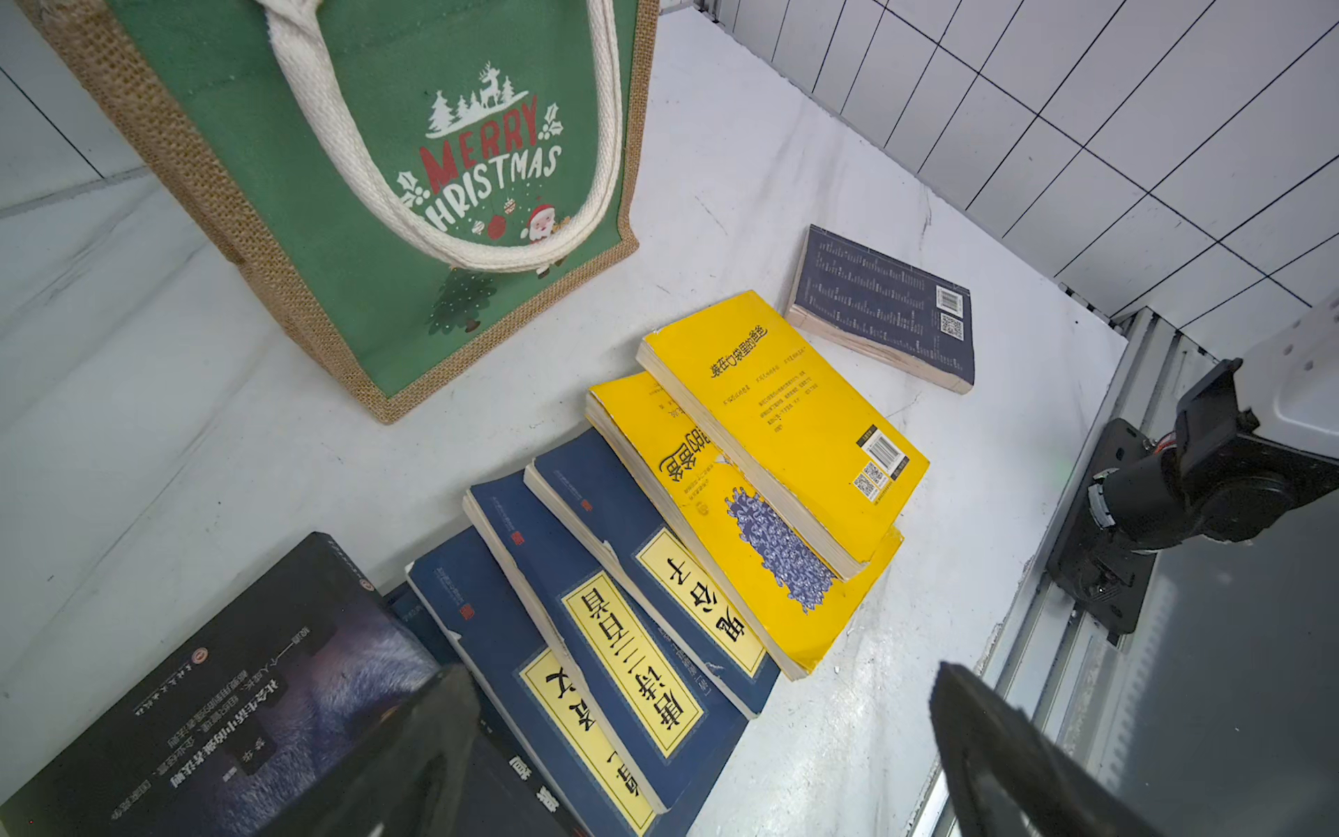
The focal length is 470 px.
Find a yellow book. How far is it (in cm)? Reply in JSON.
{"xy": [825, 457], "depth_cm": 33.5}
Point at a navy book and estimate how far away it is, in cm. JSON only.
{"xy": [867, 300], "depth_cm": 45.1}
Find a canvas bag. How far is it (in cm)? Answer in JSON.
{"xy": [397, 152], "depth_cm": 21.7}
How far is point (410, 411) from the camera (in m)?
0.329
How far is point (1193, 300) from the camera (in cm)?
53.3
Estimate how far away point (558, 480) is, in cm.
27.6
